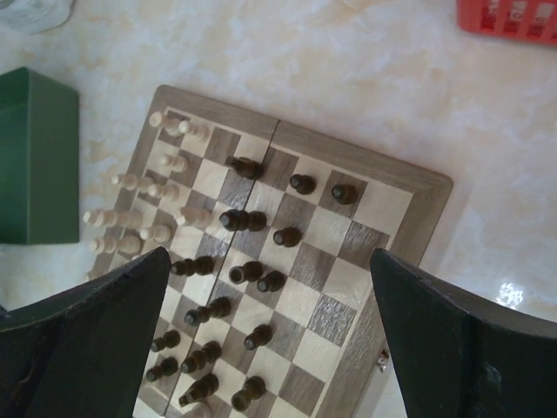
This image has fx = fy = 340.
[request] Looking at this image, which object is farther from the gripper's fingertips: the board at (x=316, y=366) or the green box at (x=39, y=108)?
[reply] The green box
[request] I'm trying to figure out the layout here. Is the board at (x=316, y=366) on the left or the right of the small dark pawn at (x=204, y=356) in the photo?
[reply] Right
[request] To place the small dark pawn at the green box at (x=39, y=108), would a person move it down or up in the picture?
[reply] Up
